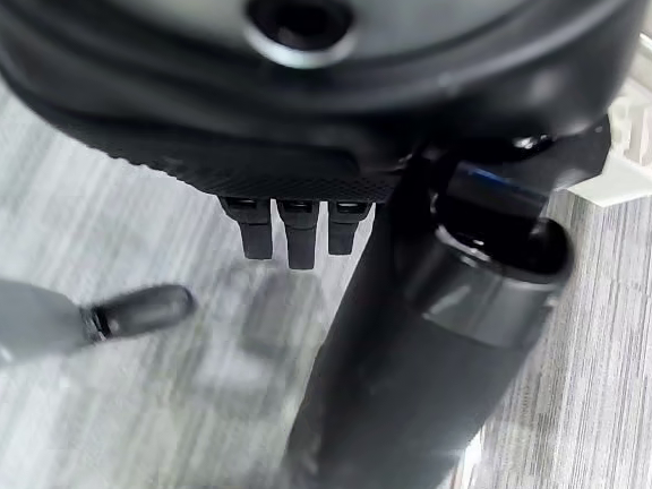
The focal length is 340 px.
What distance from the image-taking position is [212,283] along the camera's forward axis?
0.591 meters

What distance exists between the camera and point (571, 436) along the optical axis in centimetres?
67.8

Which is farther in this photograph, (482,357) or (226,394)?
(226,394)

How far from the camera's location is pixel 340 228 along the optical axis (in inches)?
6.75

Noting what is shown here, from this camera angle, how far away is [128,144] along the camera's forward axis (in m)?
0.065

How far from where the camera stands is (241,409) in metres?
0.565

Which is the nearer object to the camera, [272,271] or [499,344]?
[499,344]

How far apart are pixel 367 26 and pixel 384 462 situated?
8.2 cm

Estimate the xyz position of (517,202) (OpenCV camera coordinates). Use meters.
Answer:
(0.034, -0.007, 0.060)

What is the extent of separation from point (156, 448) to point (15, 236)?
391 millimetres

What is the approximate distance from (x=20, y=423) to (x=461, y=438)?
0.669 m

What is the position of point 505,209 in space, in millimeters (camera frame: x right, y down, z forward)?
(32, -6, 61)

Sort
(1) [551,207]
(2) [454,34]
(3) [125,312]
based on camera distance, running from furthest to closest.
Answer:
1. (1) [551,207]
2. (3) [125,312]
3. (2) [454,34]

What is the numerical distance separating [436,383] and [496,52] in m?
0.055

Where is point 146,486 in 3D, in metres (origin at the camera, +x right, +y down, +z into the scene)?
(-0.276, 0.372, 0.515)

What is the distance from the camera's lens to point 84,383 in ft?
1.717

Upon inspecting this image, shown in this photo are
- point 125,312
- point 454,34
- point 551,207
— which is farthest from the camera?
point 551,207

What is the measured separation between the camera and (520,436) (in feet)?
2.160

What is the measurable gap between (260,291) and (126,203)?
0.262m

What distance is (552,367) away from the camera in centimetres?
69.8

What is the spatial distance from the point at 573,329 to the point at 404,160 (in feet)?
2.843

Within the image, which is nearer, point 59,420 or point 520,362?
point 520,362

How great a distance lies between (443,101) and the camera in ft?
0.175
